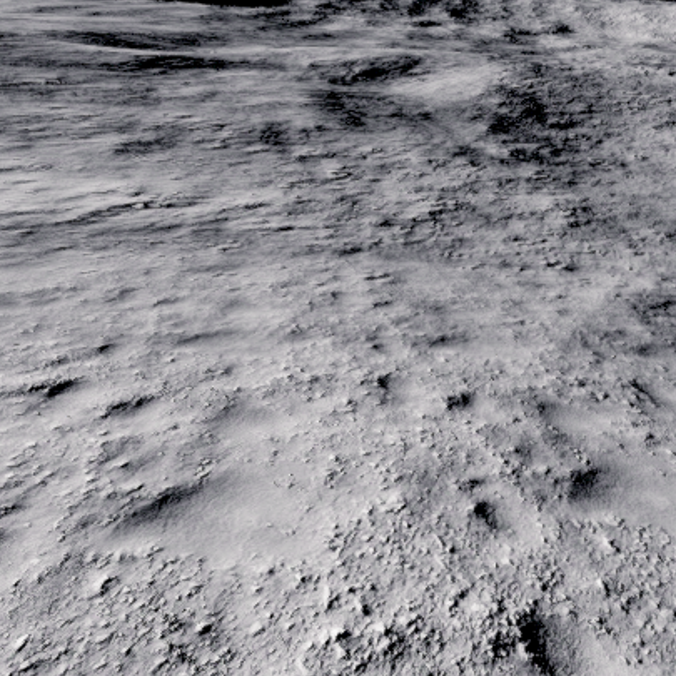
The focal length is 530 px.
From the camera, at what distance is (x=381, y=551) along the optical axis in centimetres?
419

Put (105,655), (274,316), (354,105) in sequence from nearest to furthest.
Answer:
(105,655) → (274,316) → (354,105)

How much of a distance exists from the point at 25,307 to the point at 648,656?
975 cm

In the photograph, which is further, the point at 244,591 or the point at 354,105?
the point at 354,105

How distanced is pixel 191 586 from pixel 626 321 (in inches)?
439

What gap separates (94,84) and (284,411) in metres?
45.4

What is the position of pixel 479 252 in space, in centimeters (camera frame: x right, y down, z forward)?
(432, -255, 1629)

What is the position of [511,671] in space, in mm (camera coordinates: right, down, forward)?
(1095, 2106, 3252)

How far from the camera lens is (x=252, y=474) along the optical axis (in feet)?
16.7

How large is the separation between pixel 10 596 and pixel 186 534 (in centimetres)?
122

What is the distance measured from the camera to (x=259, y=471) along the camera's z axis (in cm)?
514

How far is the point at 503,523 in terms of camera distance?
467cm

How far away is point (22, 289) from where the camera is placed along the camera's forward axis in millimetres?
10102

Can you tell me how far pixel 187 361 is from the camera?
7.62m

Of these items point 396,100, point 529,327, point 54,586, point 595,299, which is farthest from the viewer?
point 396,100

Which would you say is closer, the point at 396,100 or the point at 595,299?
the point at 595,299

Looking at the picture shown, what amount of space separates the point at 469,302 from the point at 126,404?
7.69m

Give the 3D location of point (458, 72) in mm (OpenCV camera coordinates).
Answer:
(13664, -29900, 61752)

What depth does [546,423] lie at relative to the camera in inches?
262

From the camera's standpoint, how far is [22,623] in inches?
135

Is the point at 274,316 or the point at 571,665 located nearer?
the point at 571,665

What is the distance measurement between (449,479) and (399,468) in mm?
507

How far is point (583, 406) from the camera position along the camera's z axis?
7.27m
